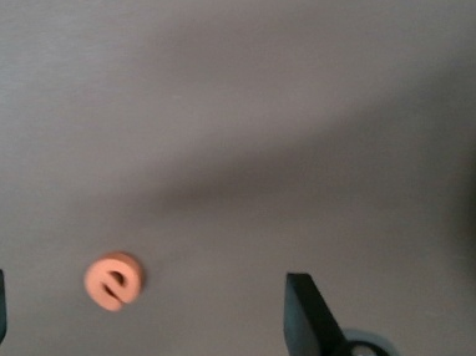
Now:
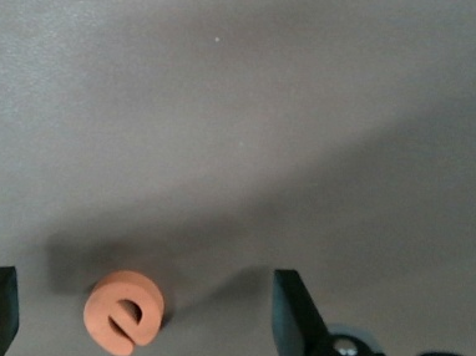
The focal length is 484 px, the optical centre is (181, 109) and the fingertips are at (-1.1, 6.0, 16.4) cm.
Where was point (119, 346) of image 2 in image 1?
[110, 304]
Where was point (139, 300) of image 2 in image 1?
[124, 273]
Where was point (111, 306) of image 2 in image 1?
[104, 276]
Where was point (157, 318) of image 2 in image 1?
[137, 285]
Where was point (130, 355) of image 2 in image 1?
[119, 310]
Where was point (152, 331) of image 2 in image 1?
[134, 294]
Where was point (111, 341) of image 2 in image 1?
[105, 300]
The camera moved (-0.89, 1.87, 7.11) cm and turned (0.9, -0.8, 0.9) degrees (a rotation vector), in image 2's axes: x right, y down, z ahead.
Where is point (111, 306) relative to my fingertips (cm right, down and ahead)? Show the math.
Match in image 1: (104, 276)
Lens distortion: small
With the camera's turn undone = (104, 276) rotated by (-0.9, 0.8, -0.9) degrees = (113, 285)
Disparity in y = 285 − 306 = -21 px
Pixels from centre = 285 − 109 = 176 px
Depth = (focal length × move down − pixels from centre × move ahead) ÷ disparity = (484 × 1.87 − 176 × 7.11) ÷ (-21) = (905.08 − 1251.36) ÷ (-21) = -346.28 ÷ (-21) = 16.5 cm
Right of the camera = (x − centre x) × depth ÷ focal length = (111 − 181) × 16.5 ÷ 484 = -2.4 cm
Down from the camera = (y − centre y) × depth ÷ focal length = (306 − 109) × 16.5 ÷ 484 = 6.7 cm
From the fingertips = (right, down, depth) − fingertips = (-2.4, 6.7, 16.5) − (-1.1, 6.0, 16.4) = (-1.3, 0.7, 0.1) cm
Between the fingers? yes
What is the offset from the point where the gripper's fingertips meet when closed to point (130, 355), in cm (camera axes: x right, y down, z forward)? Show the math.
Match in image 1: (119, 310)
Lens distortion: small
With the camera's turn undone = (119, 310) rotated by (-0.9, 0.8, -0.9) degrees = (129, 320)
Disparity in y = 320 − 355 = -35 px
Pixels from centre = 320 − 109 = 211 px
Depth = (focal length × move down − pixels from centre × move ahead) ÷ disparity = (484 × 1.87 − 211 × 7.11) ÷ (-35) = (905.08 − 1500.21) ÷ (-35) = -595.13 ÷ (-35) = 17.0 cm
Right of the camera = (x − centre x) × depth ÷ focal length = (130 − 181) × 17.0 ÷ 484 = -1.8 cm
Down from the camera = (y − centre y) × depth ÷ focal length = (355 − 109) × 17.0 ÷ 484 = 8.6 cm
From the fingertips = (right, down, depth) − fingertips = (-1.8, 8.6, 17.0) − (-1.1, 6.0, 16.4) = (-0.7, 2.6, 0.6) cm
Between the fingers? no
